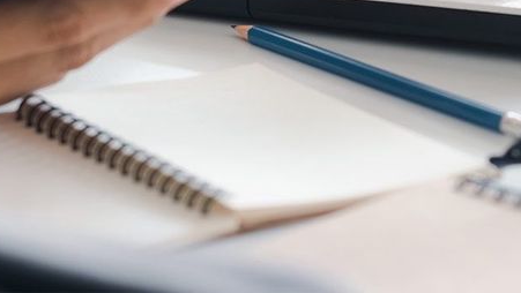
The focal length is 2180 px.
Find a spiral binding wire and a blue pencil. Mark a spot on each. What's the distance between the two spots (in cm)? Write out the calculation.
Spiral binding wire: at (117, 155), depth ≈ 88.2 cm
Blue pencil: at (386, 81), depth ≈ 96.2 cm
Difference in the image plane ≈ 11.2 cm
Depth difference = 96.2 - 88.2 = 8.0 cm
Total distance = sqrt(difference in the image plane^2 + depth difference^2) = sqrt(11.2^2 + 8.0^2) = 13.8 cm
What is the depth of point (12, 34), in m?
0.908
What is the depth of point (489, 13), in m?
1.002
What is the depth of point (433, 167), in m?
0.861
